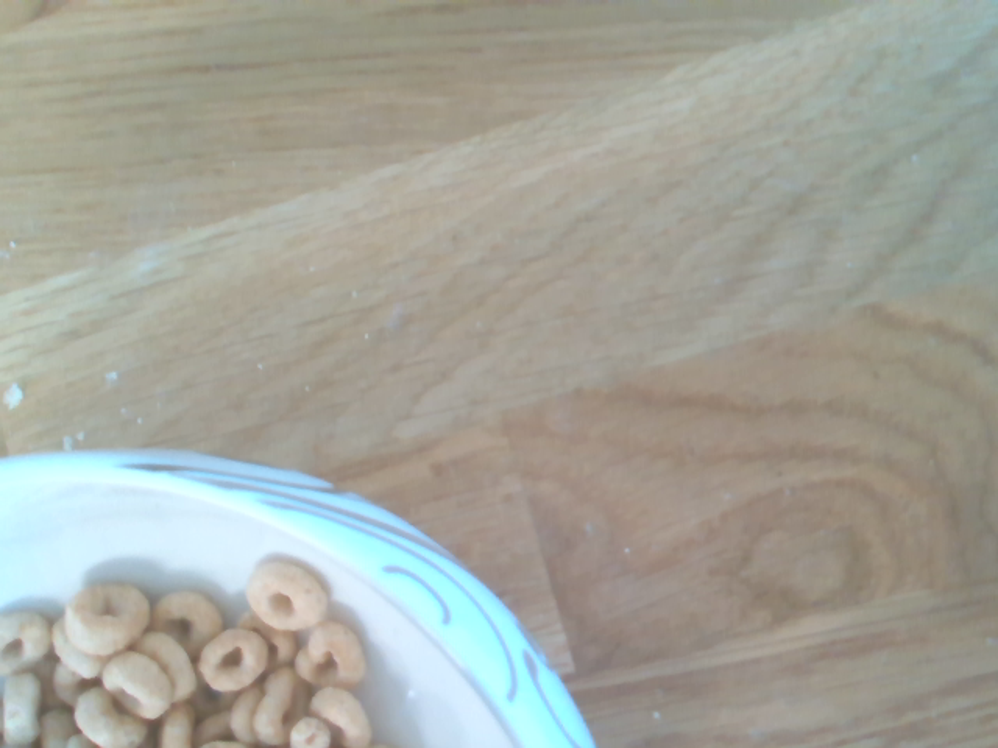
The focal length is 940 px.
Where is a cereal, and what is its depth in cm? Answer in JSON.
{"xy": [286, 596], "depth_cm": 16.6}
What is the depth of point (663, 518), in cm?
17.2
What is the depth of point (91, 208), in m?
0.189
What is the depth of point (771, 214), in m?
0.170
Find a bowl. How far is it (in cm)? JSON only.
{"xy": [153, 521], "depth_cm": 16.5}
